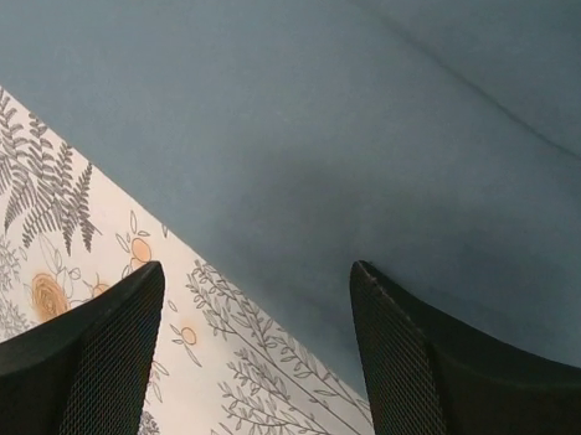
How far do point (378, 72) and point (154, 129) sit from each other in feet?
0.314

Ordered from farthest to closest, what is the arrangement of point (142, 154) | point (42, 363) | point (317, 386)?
1. point (142, 154)
2. point (317, 386)
3. point (42, 363)

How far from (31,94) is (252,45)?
140mm

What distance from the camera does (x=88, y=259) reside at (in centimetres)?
23.9

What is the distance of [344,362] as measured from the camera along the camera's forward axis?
0.543 ft

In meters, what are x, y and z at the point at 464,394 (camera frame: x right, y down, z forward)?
(0.024, 0.024, 0.068)

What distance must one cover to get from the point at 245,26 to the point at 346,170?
0.189ft

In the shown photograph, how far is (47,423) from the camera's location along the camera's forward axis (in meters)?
0.069

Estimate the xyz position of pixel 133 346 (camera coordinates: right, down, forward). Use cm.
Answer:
(-3.7, 3.0, 11.2)

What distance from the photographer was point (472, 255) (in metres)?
0.132

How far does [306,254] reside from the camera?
0.536ft

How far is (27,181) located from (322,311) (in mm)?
185

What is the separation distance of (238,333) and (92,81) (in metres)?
0.124

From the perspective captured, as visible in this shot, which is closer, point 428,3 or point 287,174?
point 428,3

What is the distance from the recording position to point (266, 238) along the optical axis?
17.1 centimetres

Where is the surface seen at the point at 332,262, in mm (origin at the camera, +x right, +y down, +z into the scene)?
(13, 14, 159)

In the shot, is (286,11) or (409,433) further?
(286,11)

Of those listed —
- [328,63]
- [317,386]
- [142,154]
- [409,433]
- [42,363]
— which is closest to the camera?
[42,363]

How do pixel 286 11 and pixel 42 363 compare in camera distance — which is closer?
pixel 42 363

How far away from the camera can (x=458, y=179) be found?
12.9 cm

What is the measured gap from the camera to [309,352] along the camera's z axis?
0.174 meters

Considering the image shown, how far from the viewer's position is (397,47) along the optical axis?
0.427ft
